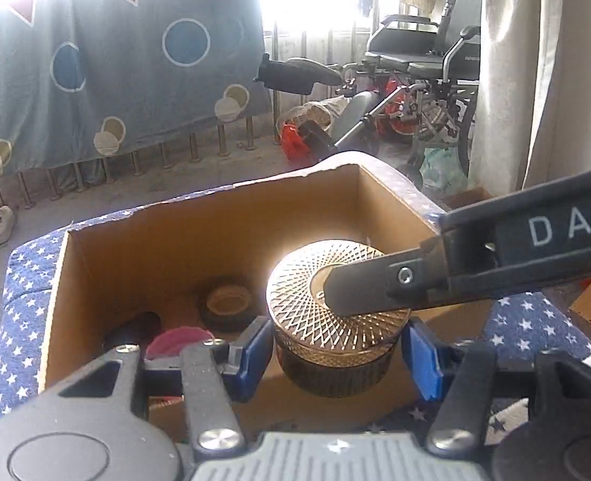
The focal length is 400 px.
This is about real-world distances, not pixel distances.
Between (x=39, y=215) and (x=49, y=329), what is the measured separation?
171.1cm

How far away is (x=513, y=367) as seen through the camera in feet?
0.27

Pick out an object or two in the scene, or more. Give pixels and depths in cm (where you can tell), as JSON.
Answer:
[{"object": "open cardboard box", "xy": [122, 252], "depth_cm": 37.0}, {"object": "dark glass jar", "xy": [334, 366]}, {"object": "gold lattice lid", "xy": [302, 289], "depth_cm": 14.6}, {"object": "curtain", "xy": [546, 29], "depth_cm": 75.1}, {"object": "wheelchair", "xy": [429, 50]}]

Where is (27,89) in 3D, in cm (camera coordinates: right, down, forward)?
(-119.4, -63.5, 134.4)

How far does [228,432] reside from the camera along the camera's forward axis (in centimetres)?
6.3

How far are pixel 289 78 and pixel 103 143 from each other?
91.6cm

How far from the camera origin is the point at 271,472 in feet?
0.18

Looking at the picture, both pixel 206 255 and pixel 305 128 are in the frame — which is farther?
pixel 305 128

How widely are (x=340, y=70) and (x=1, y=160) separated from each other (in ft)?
5.24

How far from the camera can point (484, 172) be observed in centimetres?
128.6

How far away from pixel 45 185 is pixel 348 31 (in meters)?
1.75

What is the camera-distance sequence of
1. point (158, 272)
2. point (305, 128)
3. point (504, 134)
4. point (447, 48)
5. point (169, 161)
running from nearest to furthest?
point (158, 272), point (504, 134), point (305, 128), point (447, 48), point (169, 161)

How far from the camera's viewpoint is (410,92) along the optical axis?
49.29 inches

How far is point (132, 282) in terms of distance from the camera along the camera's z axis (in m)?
0.39

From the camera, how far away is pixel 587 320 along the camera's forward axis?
71.5cm

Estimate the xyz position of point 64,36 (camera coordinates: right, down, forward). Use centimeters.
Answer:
(-100.6, -84.3, 130.1)

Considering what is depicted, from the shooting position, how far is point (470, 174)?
1.38 metres

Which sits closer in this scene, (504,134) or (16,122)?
(504,134)
